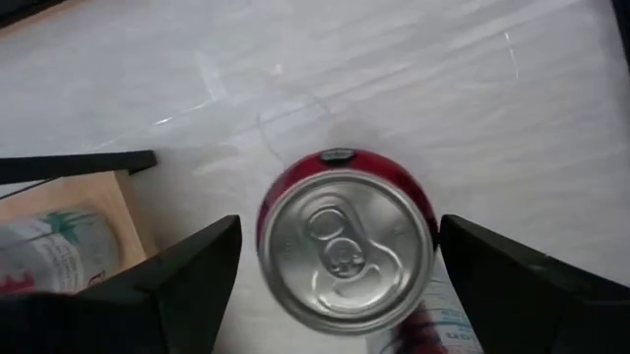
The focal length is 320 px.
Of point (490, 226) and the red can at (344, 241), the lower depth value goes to the red can at (344, 241).
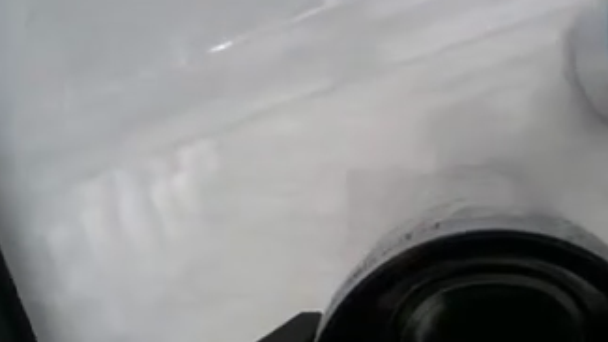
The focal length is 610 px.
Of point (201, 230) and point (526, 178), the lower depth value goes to point (526, 178).
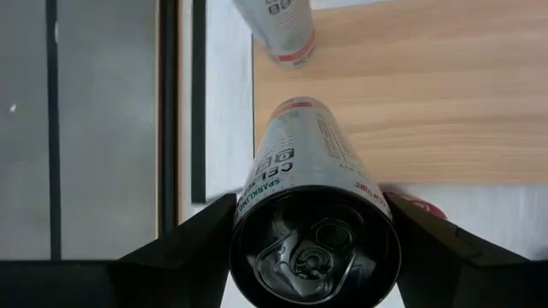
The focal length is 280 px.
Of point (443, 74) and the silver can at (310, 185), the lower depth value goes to the silver can at (310, 185).
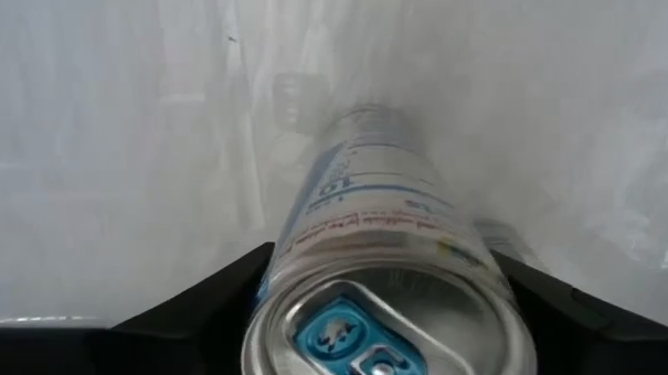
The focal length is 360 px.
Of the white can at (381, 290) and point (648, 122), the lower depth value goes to the white can at (381, 290).
